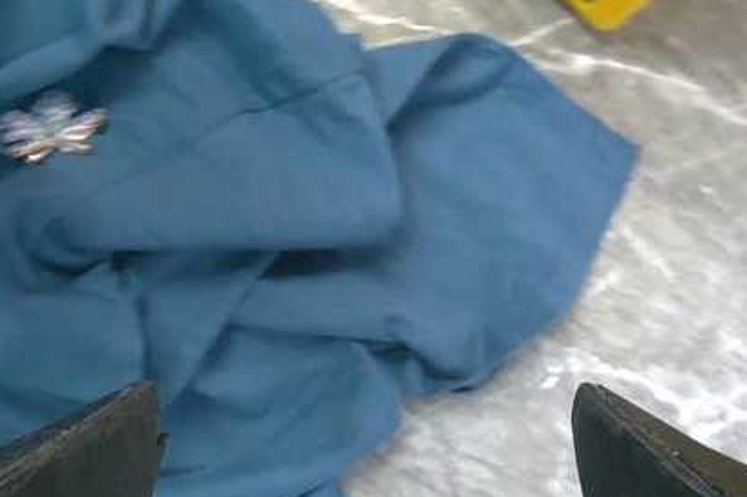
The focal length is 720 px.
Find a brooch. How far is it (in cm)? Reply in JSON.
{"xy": [50, 126], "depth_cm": 28.7}
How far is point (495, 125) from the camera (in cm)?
38.6
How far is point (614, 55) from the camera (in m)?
0.419
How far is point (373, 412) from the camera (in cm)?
32.6
